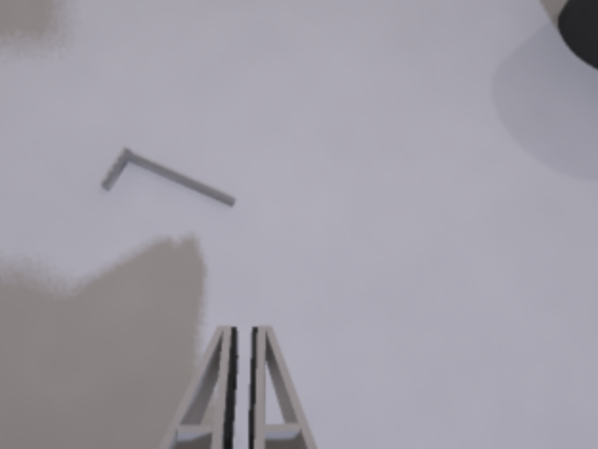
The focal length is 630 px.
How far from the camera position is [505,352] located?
21.0 centimetres

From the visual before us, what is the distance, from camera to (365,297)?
0.207 meters

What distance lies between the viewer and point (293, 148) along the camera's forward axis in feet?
0.743

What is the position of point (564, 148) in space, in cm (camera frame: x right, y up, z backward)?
(10.9, 3.2, -25.8)

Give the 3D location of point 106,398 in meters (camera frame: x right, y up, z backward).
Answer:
(-0.053, -0.047, -0.174)

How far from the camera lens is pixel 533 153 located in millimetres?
253

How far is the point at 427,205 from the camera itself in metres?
0.229

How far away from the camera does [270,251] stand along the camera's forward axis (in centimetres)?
20.6

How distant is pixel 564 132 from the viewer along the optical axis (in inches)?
10.33

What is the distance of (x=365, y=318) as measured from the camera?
8.01 inches

